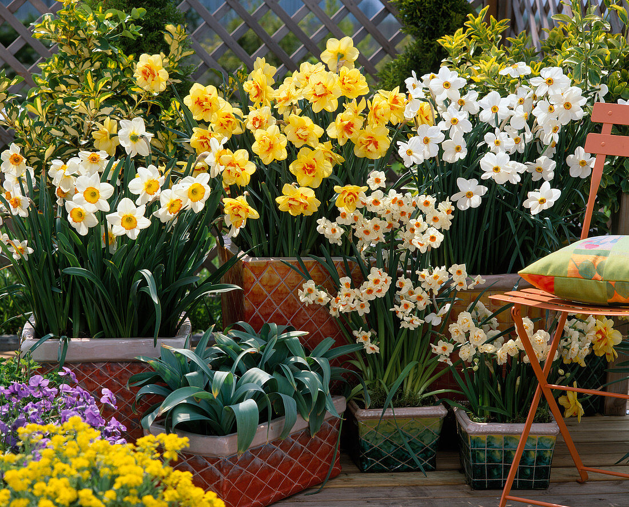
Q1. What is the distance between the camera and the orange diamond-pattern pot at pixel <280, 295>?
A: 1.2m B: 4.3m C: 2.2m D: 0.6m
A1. C

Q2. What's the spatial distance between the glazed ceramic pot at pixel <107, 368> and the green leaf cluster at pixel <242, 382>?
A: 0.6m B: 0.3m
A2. B

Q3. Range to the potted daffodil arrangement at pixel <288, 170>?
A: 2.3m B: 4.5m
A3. A

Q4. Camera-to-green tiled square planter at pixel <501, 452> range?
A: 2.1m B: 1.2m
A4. A

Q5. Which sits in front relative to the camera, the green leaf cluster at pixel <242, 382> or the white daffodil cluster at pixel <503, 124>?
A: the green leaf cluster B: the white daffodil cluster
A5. A

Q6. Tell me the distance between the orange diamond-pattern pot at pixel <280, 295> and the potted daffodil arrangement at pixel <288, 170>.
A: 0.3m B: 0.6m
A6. A

